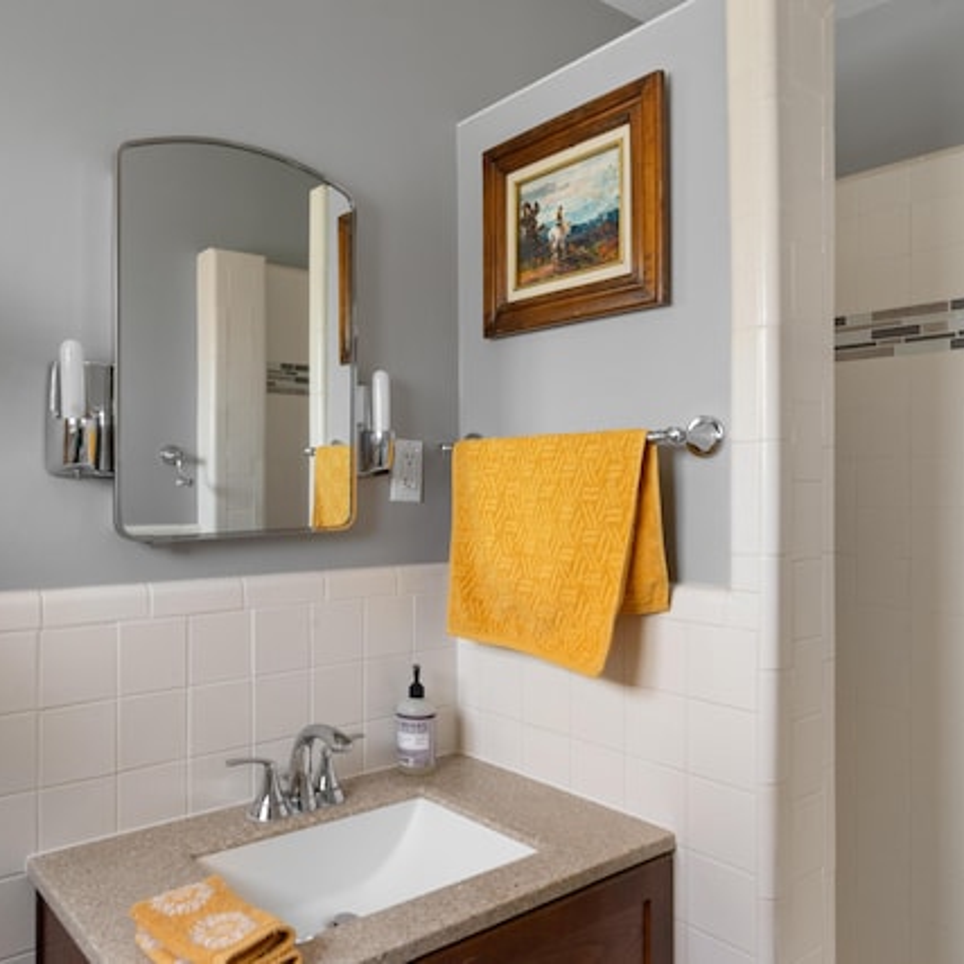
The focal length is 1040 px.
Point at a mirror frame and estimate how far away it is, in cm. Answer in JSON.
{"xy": [342, 357], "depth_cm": 183.3}
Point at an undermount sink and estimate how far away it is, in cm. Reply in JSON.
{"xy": [362, 863], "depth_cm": 167.4}
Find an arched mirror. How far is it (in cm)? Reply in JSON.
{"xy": [233, 346], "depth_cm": 168.8}
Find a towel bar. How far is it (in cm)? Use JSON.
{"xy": [673, 436], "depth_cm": 156.4}
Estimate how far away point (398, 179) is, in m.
1.932
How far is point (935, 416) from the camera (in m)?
2.121
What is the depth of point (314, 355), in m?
1.793
